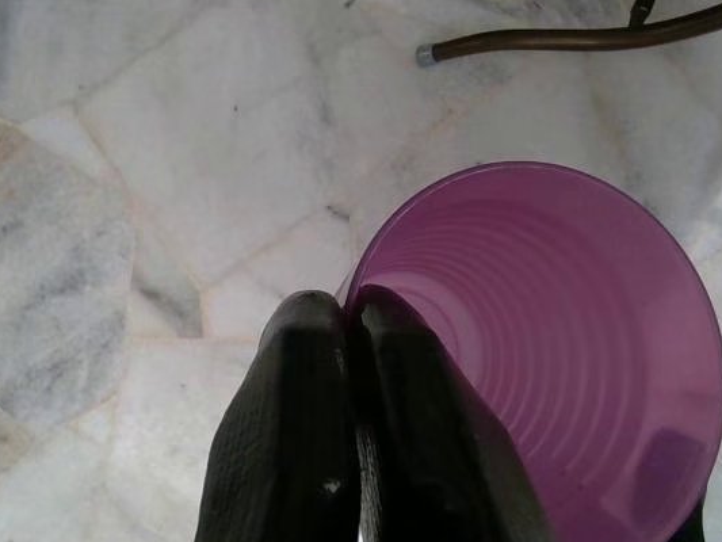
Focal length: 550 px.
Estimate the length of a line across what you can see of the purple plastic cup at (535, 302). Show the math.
Physical size ≈ 7.1 cm
Edge pixels: (436, 183), (698, 497)
Apparent size = √((698 - 436)² + (497 - 183)²) = 409 px
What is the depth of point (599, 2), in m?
0.696
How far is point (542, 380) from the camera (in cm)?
13.8
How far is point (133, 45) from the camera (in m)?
0.766
